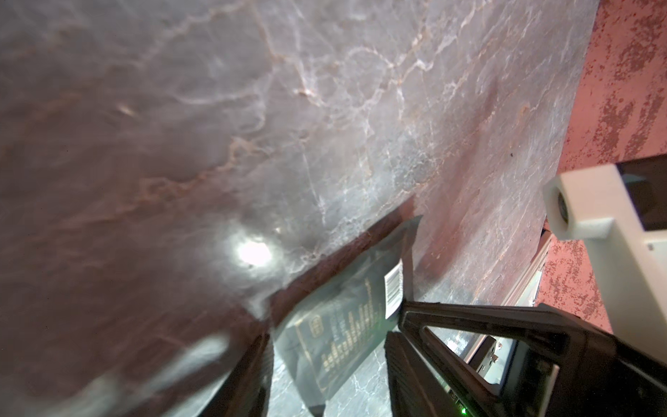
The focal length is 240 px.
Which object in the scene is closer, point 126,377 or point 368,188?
point 126,377

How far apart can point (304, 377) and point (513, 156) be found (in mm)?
223

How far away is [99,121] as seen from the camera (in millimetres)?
51

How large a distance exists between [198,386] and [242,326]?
0.023 meters

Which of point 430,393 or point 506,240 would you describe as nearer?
point 430,393

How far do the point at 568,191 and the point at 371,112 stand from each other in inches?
4.25

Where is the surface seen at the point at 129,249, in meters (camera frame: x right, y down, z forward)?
(-0.052, 0.010, 0.060)

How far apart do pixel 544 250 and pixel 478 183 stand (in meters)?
0.358

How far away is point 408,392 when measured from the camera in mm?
71

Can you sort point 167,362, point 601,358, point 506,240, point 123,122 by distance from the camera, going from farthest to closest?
1. point 506,240
2. point 601,358
3. point 167,362
4. point 123,122

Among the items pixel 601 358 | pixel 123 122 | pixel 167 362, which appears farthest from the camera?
pixel 601 358

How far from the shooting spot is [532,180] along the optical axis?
0.848ft

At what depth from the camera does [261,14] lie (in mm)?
63

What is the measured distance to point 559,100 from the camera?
23.6cm

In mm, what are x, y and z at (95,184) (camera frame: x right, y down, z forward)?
(-53, -5, 53)

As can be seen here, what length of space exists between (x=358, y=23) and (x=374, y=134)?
3.6cm

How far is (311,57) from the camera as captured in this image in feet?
0.246

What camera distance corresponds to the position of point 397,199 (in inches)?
4.87

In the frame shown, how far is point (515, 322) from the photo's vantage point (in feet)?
0.399

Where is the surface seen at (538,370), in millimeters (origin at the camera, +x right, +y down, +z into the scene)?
(98, 72, 115)

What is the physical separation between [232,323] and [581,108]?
45.2 cm

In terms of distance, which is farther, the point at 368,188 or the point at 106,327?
the point at 368,188

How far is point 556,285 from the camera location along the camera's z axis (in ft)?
1.497
